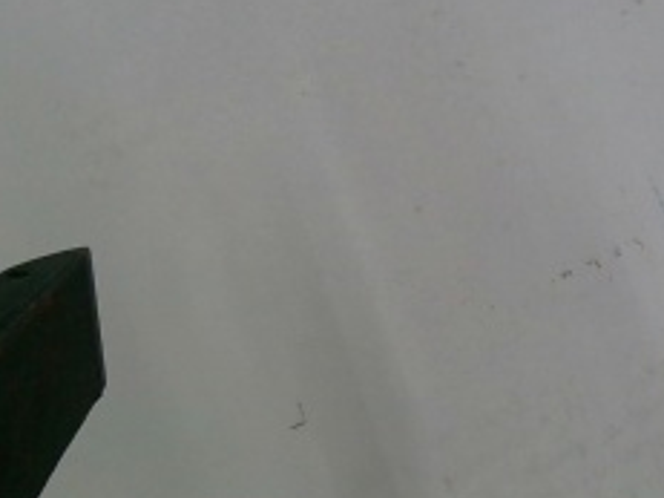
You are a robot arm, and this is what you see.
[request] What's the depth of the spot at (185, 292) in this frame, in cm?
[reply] 21.2cm or so.
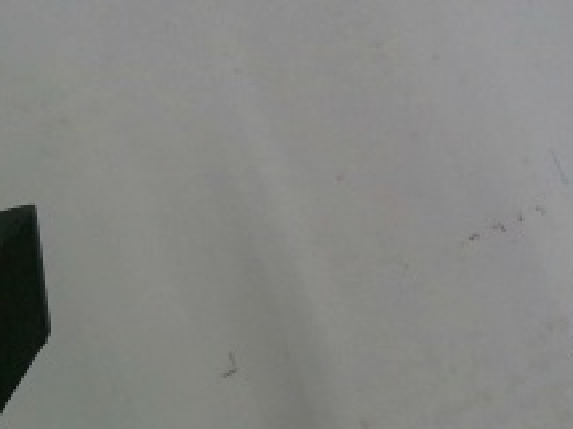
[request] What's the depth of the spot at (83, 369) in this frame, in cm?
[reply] 20.5cm or so.
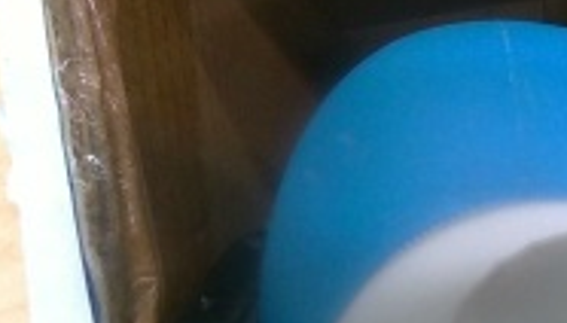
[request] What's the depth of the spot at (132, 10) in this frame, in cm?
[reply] 7.5cm or so.
